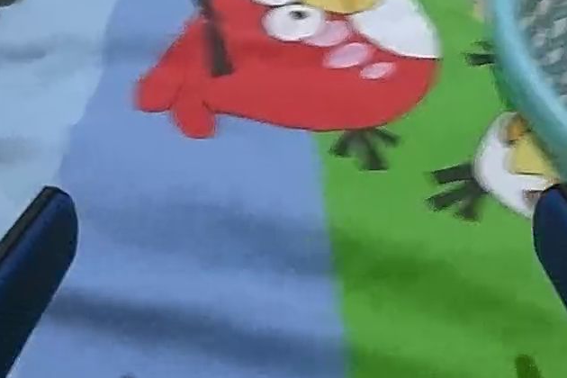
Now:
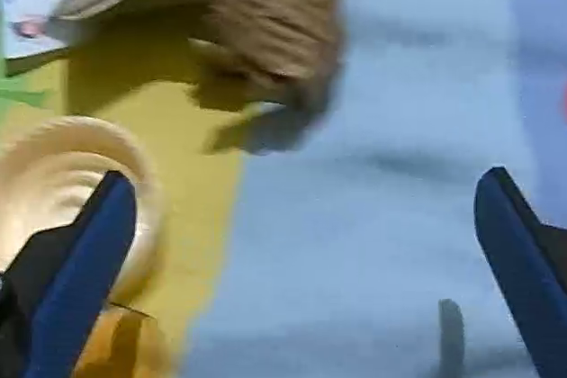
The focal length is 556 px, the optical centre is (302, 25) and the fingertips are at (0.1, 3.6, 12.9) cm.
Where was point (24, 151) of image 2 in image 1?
out of view
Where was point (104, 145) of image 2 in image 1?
out of view
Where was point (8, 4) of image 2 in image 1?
out of view
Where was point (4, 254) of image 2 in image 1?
out of view
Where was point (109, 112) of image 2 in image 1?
out of view
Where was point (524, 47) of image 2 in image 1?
[114, 44]
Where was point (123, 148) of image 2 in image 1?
out of view
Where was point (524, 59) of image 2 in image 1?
[111, 55]
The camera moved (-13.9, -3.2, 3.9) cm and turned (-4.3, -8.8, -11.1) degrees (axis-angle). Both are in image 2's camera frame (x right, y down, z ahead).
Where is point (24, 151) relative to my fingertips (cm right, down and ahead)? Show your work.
Same point in image 1: out of view, so can't triangulate
Estimated depth ≈ 16.1 cm
Right of the camera ≈ -9.0 cm
Down from the camera ≈ 4.1 cm
From the fingertips = (right, down, depth) - fingertips = (-9.0, 4.1, 16.1) - (0.1, 3.6, 12.9) = (-9.1, 0.5, 3.2) cm
Would closing now pinch that exact spot? no
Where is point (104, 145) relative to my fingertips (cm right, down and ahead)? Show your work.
Same point in image 1: out of view, so can't triangulate
Estimated depth ≈ 16.6 cm
Right of the camera ≈ -6.3 cm
Down from the camera ≈ 3.8 cm
From the fingertips = (right, down, depth) - fingertips = (-6.3, 3.8, 16.6) - (0.1, 3.6, 12.9) = (-6.4, 0.2, 3.7) cm
Would closing now pinch that exact spot? no
